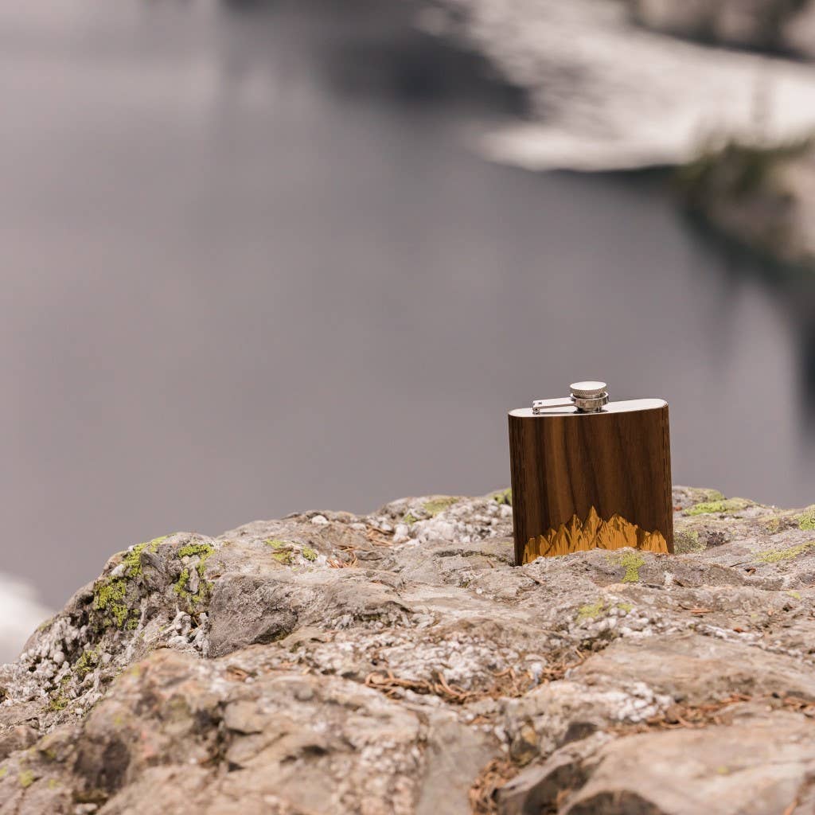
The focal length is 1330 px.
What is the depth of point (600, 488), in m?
0.77
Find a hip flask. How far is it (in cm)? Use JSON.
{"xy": [590, 474], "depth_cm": 76.8}
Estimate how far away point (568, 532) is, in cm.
76.8
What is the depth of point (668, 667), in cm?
56.2
